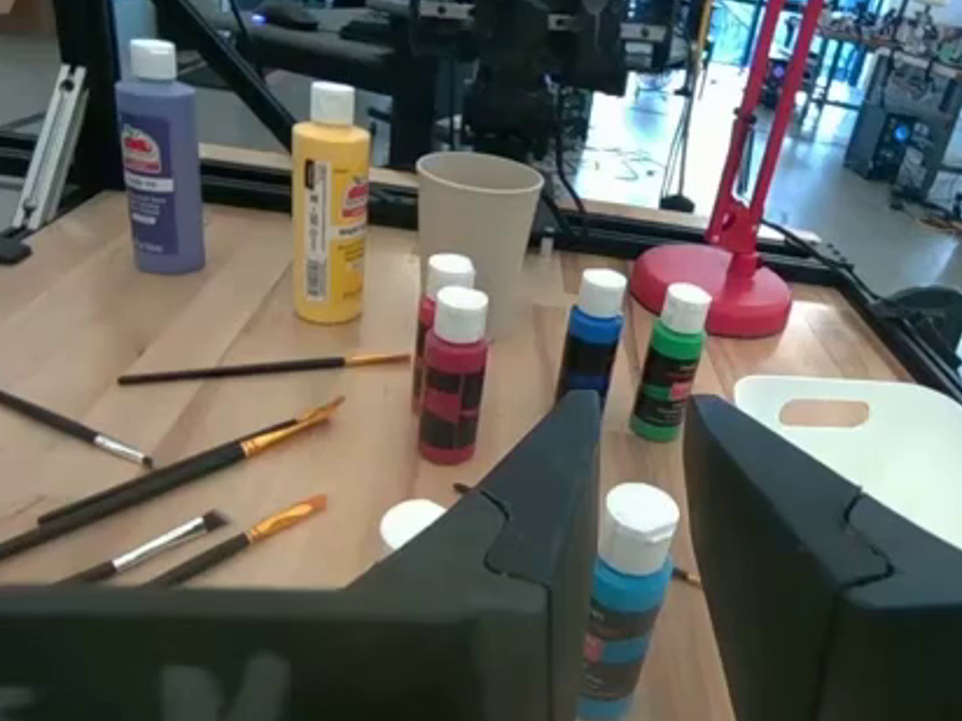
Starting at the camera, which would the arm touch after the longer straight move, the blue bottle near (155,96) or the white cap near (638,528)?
the blue bottle

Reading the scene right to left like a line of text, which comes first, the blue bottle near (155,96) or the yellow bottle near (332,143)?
the yellow bottle

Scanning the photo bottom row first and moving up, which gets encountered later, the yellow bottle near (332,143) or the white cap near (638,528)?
the yellow bottle

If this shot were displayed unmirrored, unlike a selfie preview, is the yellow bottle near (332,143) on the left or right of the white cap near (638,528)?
left

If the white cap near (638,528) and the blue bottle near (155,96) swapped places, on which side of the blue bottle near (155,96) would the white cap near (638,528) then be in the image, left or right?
left

